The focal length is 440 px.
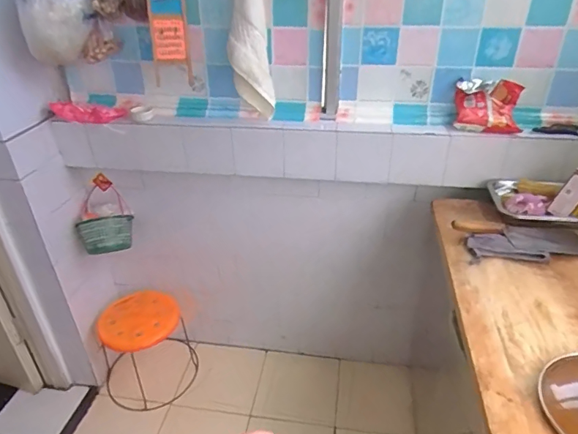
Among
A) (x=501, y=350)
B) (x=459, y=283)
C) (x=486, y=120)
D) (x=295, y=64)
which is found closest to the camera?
(x=501, y=350)

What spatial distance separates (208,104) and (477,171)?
0.784 metres

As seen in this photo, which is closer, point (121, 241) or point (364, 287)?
point (121, 241)

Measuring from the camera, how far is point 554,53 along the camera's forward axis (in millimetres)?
1120

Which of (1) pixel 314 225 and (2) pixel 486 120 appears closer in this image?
(2) pixel 486 120

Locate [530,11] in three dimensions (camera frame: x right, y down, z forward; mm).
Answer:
(592, -504, 1081)

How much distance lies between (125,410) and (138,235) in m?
0.688

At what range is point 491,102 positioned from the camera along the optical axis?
1.139 m

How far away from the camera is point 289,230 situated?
61.21 inches

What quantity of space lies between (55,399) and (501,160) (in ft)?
5.710

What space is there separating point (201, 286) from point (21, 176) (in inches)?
28.90

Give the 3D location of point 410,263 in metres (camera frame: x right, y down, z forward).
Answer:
(0.413, 0.157, 1.480)

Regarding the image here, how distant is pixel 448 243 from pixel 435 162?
290mm

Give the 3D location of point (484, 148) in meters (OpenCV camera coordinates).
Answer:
(0.518, -0.182, 1.159)

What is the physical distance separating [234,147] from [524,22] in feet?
2.711

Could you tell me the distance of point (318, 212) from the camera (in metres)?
1.456

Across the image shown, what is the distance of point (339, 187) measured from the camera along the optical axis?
135.4 cm

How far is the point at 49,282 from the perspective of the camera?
1467 mm

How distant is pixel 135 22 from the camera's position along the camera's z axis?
123.8cm

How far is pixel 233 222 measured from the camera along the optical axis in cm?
156.0

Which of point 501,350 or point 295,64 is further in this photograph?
point 295,64

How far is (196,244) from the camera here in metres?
1.640

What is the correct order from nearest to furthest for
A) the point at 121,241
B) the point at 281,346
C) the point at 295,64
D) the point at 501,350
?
the point at 501,350 < the point at 295,64 < the point at 121,241 < the point at 281,346
